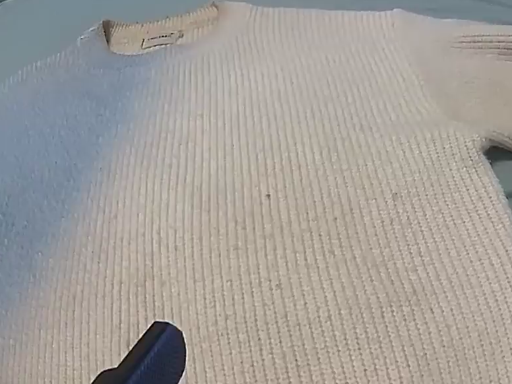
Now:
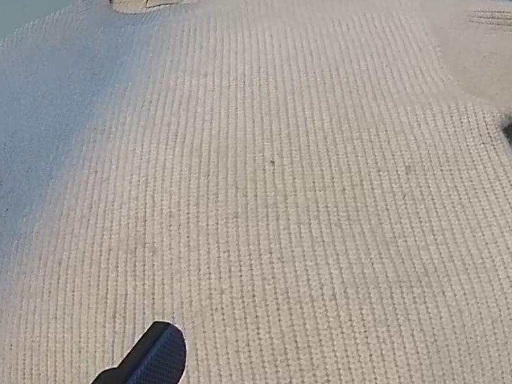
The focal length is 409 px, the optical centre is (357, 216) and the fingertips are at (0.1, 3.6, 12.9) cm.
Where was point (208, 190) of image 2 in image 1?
[209, 225]
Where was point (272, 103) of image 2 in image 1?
[266, 139]
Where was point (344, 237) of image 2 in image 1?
[337, 263]
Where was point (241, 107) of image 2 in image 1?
[236, 145]
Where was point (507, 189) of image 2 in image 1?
[490, 208]
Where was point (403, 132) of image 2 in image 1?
[389, 161]
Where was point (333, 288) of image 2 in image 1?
[328, 310]
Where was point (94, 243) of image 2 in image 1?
[106, 277]
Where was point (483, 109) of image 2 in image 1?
[464, 134]
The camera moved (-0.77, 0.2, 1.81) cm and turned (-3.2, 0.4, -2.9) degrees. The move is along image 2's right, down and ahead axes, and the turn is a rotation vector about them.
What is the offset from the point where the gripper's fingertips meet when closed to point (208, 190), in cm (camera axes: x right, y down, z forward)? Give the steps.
Same point in image 1: (209, 225)
Lens distortion: small
Corrected for the turn = (209, 225) rotated by (3.2, -0.4, 2.9) degrees = (206, 195)
Parallax in y = 195 - 190 = 5 px, too small to triangulate
Estimated depth: about 22.9 cm
Right of the camera: about -8.8 cm
Down from the camera: about -1.5 cm
From the fingertips = (right, down, depth) - fingertips = (-8.8, -1.5, 22.9) - (0.1, 3.6, 12.9) = (-8.9, -5.1, 10.0) cm
Would closing now pinch that exact spot? no
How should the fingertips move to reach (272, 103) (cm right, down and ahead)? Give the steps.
Same point in image 1: (266, 139)
Lens distortion: small
Corrected for the turn = (266, 139) rotated by (3.2, -0.4, 2.9) degrees = (266, 110)
Parallax in y = 110 - 103 = 7 px, too small to triangulate
Estimated depth: about 27.5 cm
Right of the camera: about -6.0 cm
Down from the camera: about -7.9 cm
From the fingertips = (right, down, depth) - fingertips = (-6.0, -7.9, 27.5) - (0.1, 3.6, 12.9) = (-6.1, -11.5, 14.6) cm
Would closing now pinch that exact spot? no
